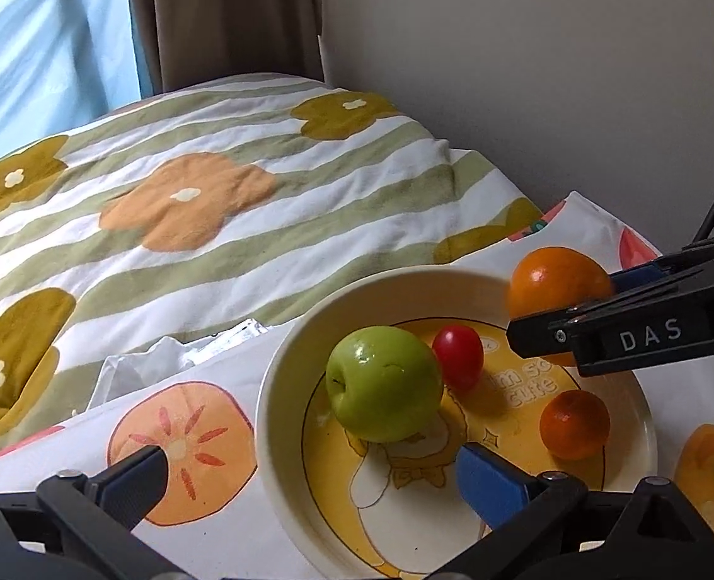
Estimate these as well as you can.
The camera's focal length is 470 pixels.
The spot at pixel column 161, row 41 — depth?
Roughly 1111 millimeters.
The green apple seen at column 384, row 384 — depth?
Roughly 204 millimeters.
The bowl seen at column 272, row 411 — depth?
Roughly 210 millimeters.
The spot at pixel column 456, row 578 — depth?
Roughly 60 millimeters.
The spot at pixel column 650, row 480 — depth?
Roughly 89 millimeters.
The spot at pixel column 542, row 91 — depth?
Roughly 814 millimeters.
Taking depth into account, what's the distance between the bowl seen at column 272, row 411 and the green apple seen at column 384, row 384?
The distance is about 54 millimeters.
